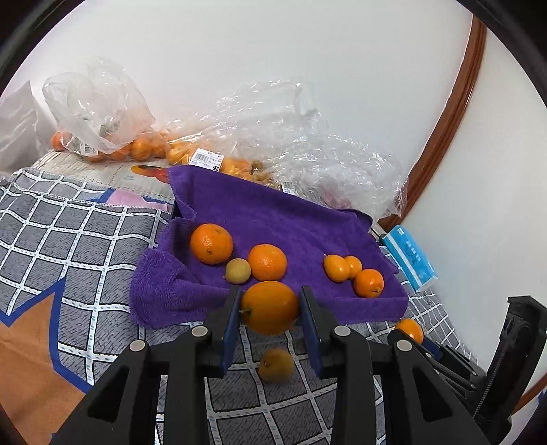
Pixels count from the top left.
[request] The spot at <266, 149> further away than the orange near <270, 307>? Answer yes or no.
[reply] Yes.
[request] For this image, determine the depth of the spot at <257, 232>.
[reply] 10.9 inches.
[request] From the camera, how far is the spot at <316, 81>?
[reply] 14.2 inches.
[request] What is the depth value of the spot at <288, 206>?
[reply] 13.6 inches.
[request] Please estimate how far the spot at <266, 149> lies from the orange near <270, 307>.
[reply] 13.2 inches.
